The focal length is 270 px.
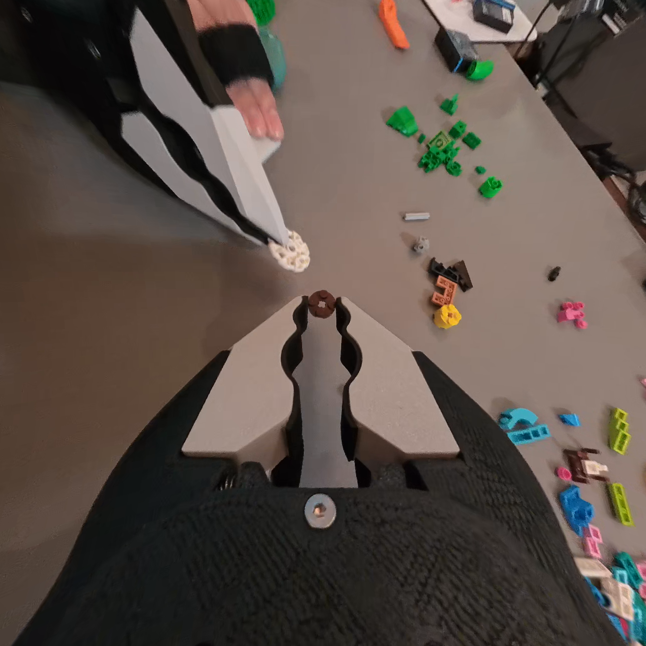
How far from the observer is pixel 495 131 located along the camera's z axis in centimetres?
29.6

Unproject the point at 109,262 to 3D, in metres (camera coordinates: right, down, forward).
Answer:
(-0.132, -0.038, 0.168)

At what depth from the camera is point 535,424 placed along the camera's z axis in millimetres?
195

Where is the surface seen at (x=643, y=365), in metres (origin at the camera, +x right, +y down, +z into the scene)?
(0.277, 0.037, 0.234)

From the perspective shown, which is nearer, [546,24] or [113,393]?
[113,393]

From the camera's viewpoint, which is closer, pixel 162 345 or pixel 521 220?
pixel 162 345

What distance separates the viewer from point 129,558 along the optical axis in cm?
4.4

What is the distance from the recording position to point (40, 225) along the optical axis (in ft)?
0.55

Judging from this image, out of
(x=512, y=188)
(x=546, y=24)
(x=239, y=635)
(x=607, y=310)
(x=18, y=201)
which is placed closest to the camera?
(x=239, y=635)

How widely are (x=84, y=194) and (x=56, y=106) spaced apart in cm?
7.9

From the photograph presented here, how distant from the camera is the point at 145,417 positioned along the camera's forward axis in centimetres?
14.7

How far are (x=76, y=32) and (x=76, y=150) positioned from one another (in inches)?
3.57

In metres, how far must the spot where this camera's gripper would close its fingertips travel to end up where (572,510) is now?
0.21

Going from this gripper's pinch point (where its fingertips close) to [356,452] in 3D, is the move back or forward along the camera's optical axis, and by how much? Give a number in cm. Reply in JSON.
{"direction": "back", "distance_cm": 7.6}

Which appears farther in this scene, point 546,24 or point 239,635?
point 546,24

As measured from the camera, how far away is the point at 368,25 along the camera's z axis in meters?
0.31

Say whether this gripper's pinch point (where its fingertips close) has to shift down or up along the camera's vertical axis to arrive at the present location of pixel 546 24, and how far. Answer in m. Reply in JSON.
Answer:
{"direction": "up", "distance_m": 0.431}

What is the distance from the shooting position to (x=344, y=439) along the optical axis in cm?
15.4

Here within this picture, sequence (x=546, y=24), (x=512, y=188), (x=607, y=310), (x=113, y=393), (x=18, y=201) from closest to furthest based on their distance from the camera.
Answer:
1. (x=113, y=393)
2. (x=18, y=201)
3. (x=607, y=310)
4. (x=512, y=188)
5. (x=546, y=24)

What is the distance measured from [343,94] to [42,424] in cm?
34.1

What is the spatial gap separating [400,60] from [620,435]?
40.8 centimetres

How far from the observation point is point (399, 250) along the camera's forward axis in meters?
0.22

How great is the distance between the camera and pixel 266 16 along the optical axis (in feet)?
0.88

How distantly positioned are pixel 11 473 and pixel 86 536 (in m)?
0.13

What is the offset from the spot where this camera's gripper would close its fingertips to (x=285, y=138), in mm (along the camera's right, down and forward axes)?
(-32, -143, 77)

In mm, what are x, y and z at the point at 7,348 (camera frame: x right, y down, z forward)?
(-167, 13, 144)

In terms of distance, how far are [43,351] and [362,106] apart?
317 millimetres
